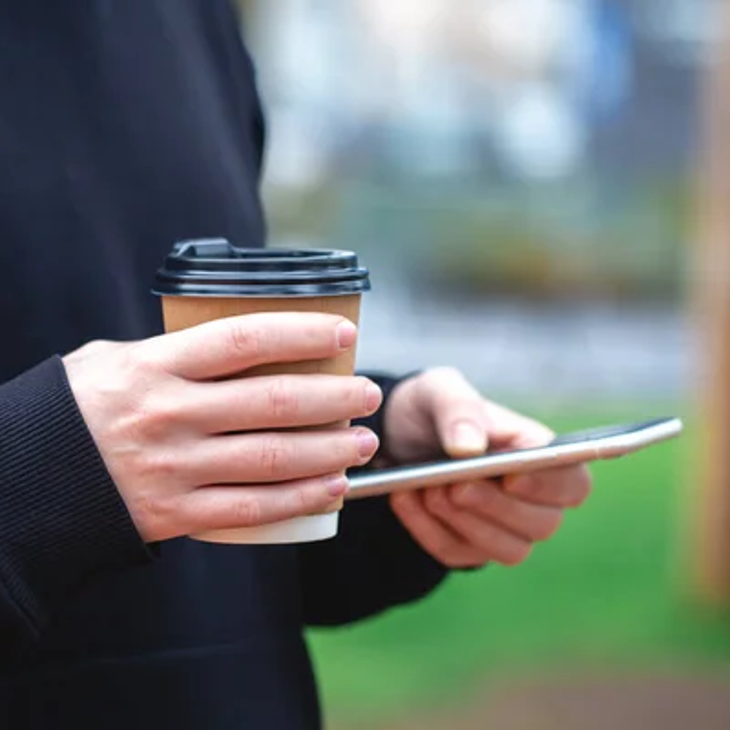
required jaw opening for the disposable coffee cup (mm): 79
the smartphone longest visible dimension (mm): 156
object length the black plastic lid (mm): 87
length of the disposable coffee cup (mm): 121
